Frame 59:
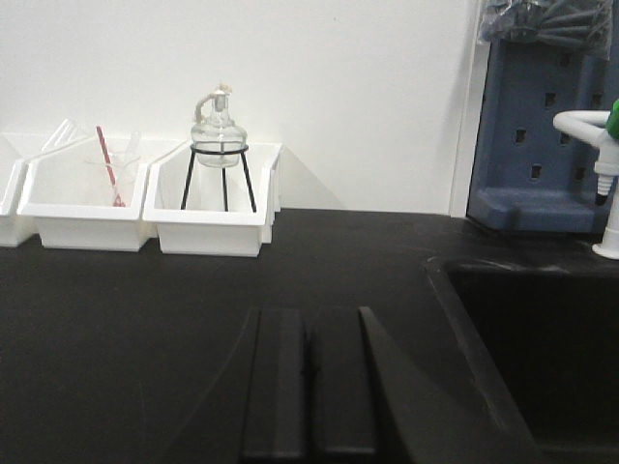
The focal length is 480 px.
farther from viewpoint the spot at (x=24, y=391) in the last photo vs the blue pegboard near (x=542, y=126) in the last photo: The blue pegboard near (x=542, y=126) in the last photo
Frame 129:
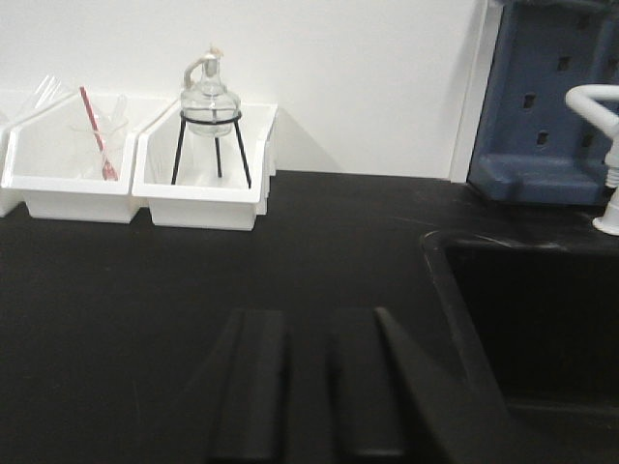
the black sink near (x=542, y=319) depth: 26.8 inches
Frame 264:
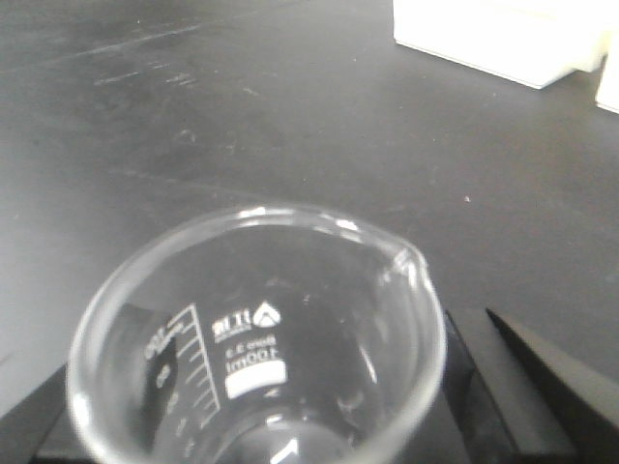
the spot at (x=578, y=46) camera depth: 11.3 inches
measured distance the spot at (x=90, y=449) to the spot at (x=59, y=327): 4.4 inches
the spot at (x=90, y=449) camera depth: 2.9 inches
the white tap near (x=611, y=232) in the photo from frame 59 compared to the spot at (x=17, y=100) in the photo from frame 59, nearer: The white tap near (x=611, y=232) in the photo from frame 59
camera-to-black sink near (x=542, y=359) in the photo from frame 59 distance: 26.8 inches
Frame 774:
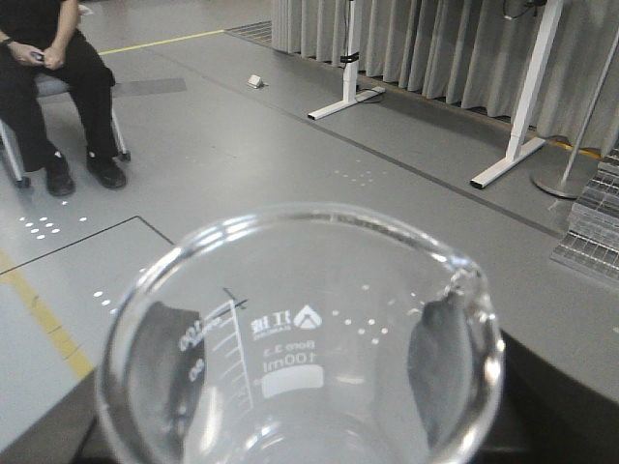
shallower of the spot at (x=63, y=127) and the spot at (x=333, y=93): The spot at (x=63, y=127)
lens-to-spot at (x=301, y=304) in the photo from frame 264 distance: 4.8 inches
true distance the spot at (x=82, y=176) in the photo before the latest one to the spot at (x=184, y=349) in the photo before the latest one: 6.8 inches
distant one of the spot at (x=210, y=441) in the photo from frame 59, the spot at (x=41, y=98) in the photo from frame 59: The spot at (x=41, y=98) in the photo from frame 59
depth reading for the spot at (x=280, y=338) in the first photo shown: 3.9 inches
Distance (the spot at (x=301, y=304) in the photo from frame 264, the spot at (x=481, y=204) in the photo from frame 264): 5.4 inches
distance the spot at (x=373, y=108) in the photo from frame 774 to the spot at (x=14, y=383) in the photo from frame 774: 89.6 inches
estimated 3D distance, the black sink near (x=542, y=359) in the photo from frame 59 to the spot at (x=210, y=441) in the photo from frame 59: 28.4 inches
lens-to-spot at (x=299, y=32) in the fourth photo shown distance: 140.5 inches
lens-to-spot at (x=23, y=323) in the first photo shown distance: 18.7 inches
